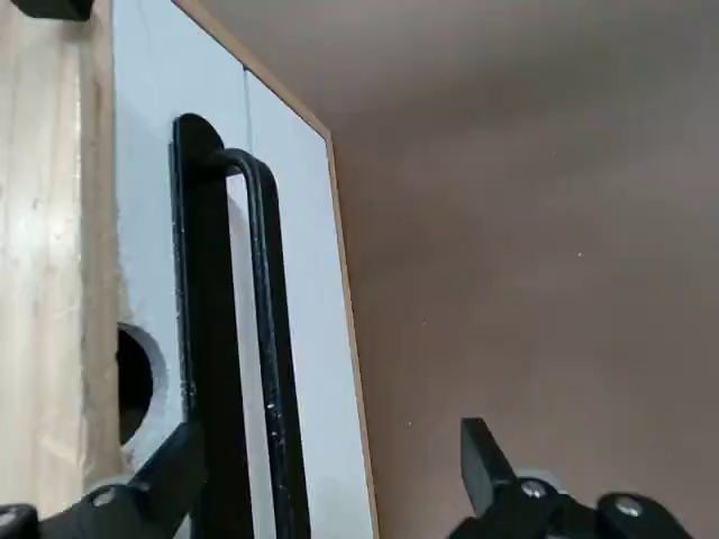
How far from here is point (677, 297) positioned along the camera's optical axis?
248 mm

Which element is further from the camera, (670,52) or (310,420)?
(670,52)

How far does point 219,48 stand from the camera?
22.2 centimetres

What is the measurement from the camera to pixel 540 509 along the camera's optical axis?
89mm

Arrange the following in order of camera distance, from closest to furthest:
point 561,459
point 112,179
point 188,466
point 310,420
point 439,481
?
point 188,466, point 112,179, point 310,420, point 561,459, point 439,481

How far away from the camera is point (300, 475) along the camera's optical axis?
0.505 ft

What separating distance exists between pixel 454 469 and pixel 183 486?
0.204 meters

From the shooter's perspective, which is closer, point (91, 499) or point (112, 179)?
point (91, 499)

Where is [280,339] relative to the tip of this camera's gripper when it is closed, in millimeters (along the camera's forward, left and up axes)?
(4, 21, 30)

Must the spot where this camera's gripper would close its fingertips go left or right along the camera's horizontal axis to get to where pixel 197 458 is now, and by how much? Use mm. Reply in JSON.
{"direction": "left", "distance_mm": 41}

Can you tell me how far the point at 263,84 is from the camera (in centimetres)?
25.8

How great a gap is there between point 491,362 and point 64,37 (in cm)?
26.6

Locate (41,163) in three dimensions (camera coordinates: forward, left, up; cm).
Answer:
(14.0, 10.4, 3.5)

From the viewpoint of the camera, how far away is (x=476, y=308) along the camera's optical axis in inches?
11.34

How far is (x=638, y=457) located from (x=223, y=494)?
0.228 m

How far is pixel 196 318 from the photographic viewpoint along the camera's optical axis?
16.3 cm

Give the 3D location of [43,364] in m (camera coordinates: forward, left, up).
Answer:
(0.129, 0.095, -0.028)

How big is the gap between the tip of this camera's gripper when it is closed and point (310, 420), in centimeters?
8.8

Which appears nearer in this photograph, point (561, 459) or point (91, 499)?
point (91, 499)

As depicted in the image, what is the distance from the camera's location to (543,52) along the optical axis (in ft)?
0.962

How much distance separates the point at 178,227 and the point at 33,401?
0.241 feet

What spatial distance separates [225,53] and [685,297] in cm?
28.8

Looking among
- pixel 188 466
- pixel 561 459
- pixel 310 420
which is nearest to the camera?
pixel 188 466

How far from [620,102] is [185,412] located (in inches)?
11.79

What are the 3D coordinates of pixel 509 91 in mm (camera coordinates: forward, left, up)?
(298, -102, 124)

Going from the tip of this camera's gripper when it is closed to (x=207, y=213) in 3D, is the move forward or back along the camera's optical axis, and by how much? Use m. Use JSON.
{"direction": "forward", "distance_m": 0.021}

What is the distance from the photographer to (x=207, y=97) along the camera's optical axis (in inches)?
8.00
